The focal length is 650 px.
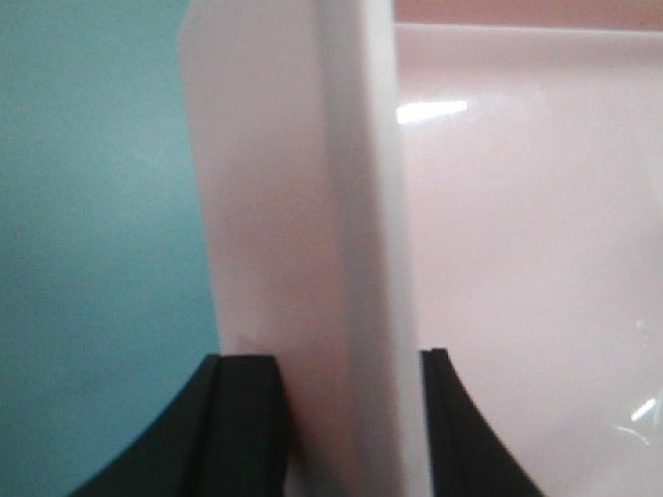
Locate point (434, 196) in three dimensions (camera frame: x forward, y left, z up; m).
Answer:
(0.212, -0.033, 0.017)

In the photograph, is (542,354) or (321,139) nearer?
(321,139)

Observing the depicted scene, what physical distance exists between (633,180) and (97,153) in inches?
35.46

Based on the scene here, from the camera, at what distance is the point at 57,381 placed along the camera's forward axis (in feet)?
4.280

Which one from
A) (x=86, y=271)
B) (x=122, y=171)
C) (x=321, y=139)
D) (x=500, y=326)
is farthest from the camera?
(x=86, y=271)

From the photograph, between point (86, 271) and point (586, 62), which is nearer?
point (586, 62)

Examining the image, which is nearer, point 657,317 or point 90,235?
point 657,317

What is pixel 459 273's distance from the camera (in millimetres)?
213

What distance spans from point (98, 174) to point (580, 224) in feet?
2.775

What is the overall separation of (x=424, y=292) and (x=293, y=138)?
4.85 inches

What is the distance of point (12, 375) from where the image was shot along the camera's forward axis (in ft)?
3.951

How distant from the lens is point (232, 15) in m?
0.118

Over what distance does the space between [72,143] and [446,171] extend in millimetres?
956

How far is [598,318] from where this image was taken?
0.231m

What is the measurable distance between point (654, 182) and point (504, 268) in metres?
0.074

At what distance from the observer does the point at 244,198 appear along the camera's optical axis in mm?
127

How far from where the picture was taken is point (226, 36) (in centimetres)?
12.4

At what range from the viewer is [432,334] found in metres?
0.207

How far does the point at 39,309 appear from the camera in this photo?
1.175 meters

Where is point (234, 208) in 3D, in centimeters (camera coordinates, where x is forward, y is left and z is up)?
(13.5, 2.0, 0.8)

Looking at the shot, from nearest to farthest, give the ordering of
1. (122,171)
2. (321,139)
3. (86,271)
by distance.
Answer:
(321,139) → (122,171) → (86,271)

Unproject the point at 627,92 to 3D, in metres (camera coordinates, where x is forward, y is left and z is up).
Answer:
(0.242, -0.108, 0.057)

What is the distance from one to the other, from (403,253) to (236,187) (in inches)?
2.47
